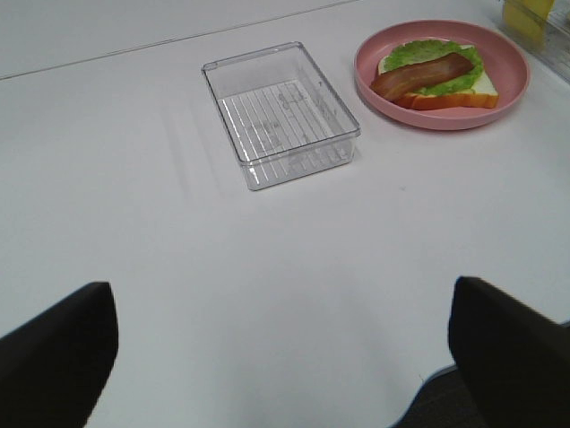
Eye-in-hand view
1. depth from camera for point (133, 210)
About 0.465 metres
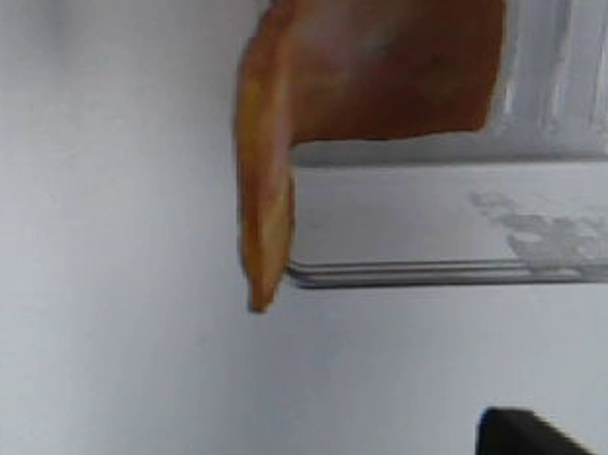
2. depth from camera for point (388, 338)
About 0.254 metres
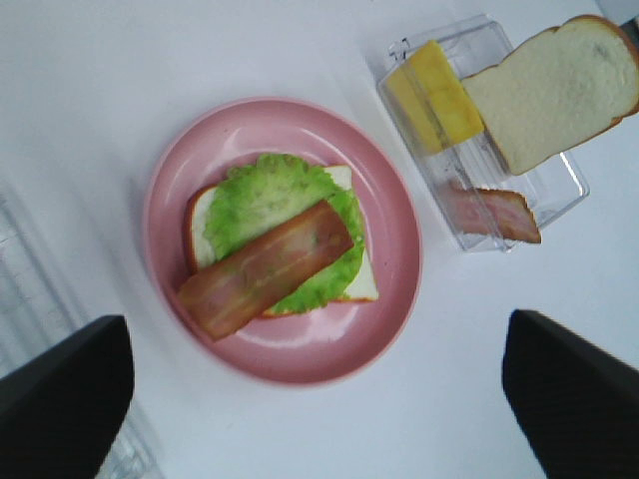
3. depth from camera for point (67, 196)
About 0.314 metres
